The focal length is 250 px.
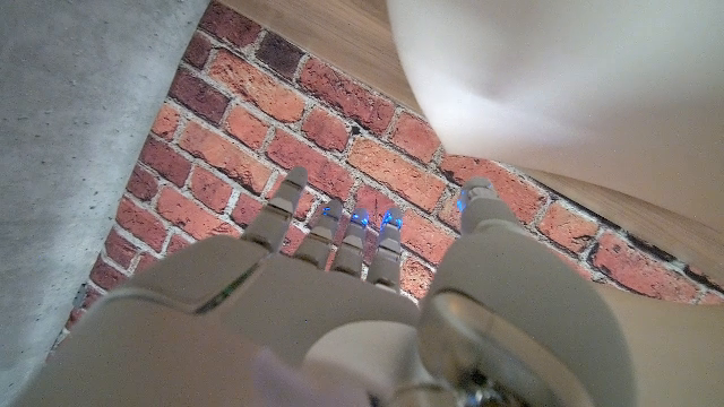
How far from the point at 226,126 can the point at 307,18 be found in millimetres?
250

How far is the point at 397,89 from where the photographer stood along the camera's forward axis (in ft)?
1.329

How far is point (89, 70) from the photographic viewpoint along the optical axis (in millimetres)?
441

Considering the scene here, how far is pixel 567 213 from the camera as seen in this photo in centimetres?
43.8

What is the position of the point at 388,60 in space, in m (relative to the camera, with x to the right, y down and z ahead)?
(0.029, -0.189, 0.337)

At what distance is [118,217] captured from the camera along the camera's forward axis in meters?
0.532

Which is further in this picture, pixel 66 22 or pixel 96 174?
pixel 96 174

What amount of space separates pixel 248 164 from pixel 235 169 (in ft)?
0.088

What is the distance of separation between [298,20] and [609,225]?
59.7 cm

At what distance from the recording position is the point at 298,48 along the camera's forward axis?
1.542 feet

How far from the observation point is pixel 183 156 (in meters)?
0.501

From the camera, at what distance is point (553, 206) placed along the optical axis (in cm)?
43.9

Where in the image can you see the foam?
[566,92]

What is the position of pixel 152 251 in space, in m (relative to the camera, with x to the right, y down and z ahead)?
(-0.452, 0.076, 0.530)

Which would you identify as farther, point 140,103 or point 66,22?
point 140,103

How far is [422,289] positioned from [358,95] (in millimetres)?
356

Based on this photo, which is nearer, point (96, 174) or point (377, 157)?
point (377, 157)

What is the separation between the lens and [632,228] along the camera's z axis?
0.411m
